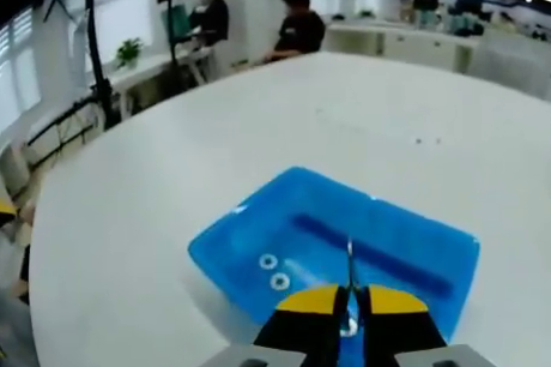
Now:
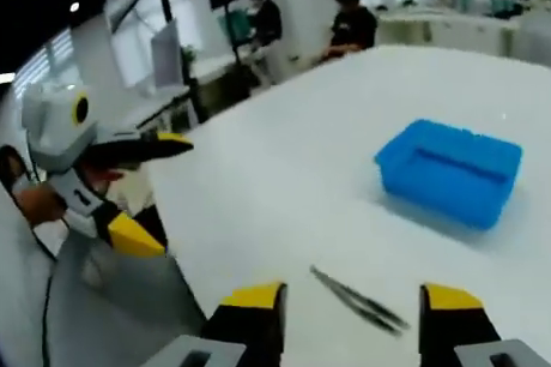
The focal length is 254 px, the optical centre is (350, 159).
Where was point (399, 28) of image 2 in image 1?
[351, 37]
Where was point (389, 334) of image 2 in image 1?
out of view
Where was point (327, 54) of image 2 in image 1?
[269, 58]
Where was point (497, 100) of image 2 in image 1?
[444, 127]
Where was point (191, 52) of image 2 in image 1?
[137, 46]
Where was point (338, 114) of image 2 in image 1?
[222, 138]
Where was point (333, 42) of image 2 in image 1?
[277, 47]
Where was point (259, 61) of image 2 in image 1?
[200, 61]
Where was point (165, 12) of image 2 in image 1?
[88, 2]
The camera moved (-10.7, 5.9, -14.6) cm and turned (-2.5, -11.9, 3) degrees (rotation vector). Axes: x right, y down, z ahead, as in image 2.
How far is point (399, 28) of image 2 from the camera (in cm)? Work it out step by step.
In image 1: (351, 37)
Lens distortion: too large to triangulate
Depth by eye ~ 334.7 cm
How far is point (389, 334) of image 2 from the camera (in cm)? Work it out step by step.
In image 1: out of view, so can't triangulate
Depth by eye ~ 18.9 cm
